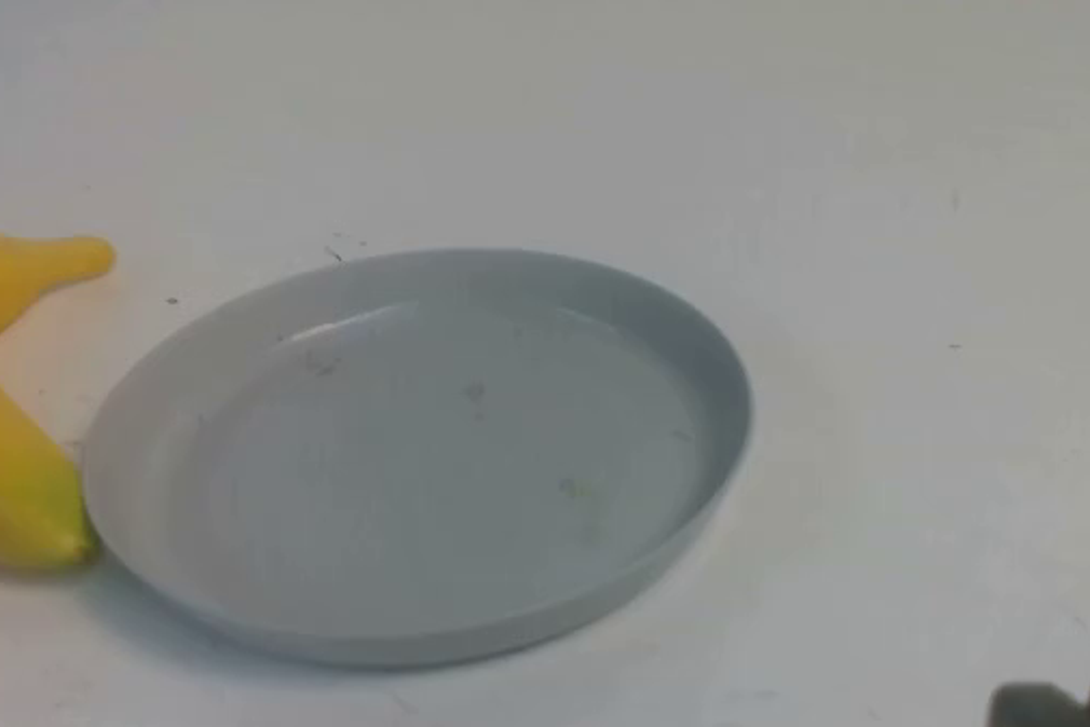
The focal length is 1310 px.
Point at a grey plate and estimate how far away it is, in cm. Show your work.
Pixel: (421, 449)
Edge pixels: (89, 514), (751, 404)
Span in pixels = sqrt((751 - 89)^2 + (514 - 404)^2) = 671 px
Physical span ≈ 19.3 cm
Depth = focal length * physical span / span in pixels = 1310 * 19.3 / 671 = 37.7 cm
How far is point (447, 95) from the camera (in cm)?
61.5
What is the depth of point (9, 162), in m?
0.573
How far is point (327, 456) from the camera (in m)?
0.398
